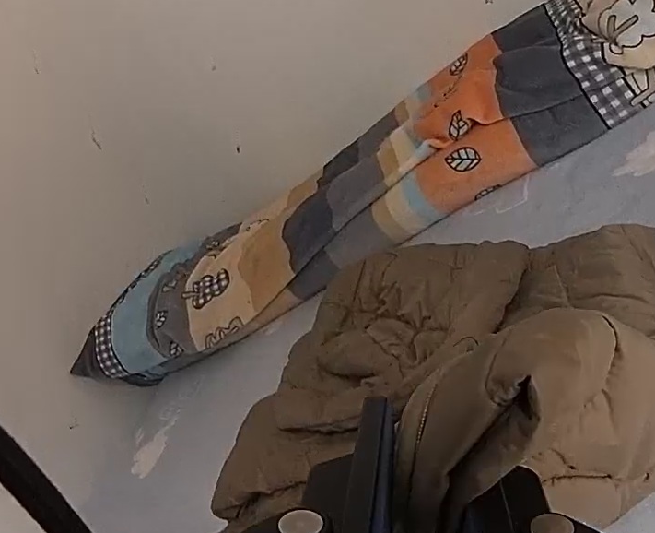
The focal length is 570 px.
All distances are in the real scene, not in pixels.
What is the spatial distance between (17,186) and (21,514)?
790 millimetres

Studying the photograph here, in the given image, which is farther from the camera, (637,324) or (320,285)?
(320,285)

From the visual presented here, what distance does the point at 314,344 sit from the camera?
1.939 feet

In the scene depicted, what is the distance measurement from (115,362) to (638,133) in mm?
1107

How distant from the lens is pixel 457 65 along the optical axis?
108.6cm

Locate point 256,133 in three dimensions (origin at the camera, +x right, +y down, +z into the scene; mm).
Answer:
(-186, -336, 1411)

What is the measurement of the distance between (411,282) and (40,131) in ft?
4.343

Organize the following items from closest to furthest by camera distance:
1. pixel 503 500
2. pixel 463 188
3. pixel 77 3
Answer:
pixel 503 500 → pixel 463 188 → pixel 77 3

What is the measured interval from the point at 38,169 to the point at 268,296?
816 millimetres

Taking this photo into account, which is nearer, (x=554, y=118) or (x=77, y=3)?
(x=554, y=118)

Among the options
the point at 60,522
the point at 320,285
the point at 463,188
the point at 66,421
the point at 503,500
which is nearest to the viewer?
the point at 60,522

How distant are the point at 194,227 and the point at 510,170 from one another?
1.052 meters

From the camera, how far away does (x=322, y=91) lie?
4.287 ft

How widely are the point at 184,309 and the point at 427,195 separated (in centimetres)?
53.8

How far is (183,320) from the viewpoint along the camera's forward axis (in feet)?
3.602

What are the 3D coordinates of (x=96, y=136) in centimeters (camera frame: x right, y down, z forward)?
(-68.6, -37.1, 153.5)

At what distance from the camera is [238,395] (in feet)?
3.041

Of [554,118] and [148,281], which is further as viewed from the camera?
[148,281]

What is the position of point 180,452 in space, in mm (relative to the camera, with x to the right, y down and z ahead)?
(-258, 312, 909)

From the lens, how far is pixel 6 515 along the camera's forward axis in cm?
91.5

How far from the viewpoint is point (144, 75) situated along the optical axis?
4.566 ft

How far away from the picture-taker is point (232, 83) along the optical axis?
1351mm

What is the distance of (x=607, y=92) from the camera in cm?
68.5
